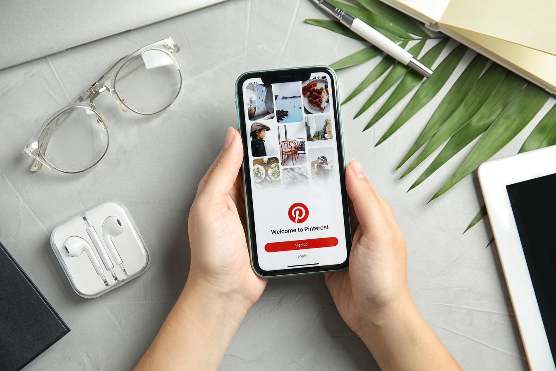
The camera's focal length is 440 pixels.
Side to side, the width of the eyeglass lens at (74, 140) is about 51 mm.
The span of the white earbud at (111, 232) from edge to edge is 16 mm.
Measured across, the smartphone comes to 71 mm.
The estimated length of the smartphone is 144 mm.
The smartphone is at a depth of 307 mm.
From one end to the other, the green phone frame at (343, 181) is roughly 146 mm.
